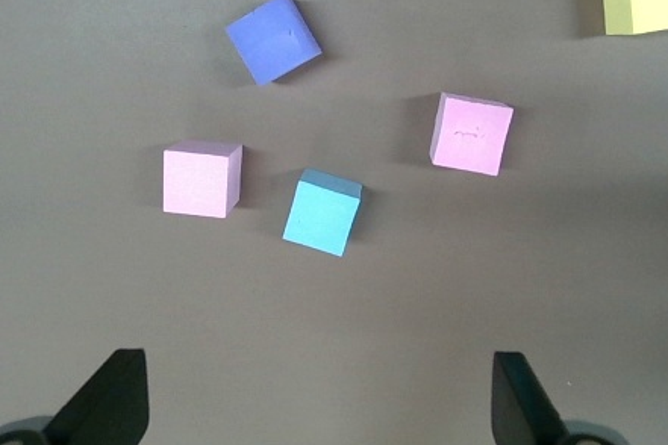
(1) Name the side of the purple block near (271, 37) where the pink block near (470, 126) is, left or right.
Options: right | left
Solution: right
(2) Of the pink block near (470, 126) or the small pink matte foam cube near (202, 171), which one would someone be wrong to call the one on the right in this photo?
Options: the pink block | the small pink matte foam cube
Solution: the small pink matte foam cube
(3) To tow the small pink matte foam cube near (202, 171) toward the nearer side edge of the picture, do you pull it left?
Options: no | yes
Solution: yes
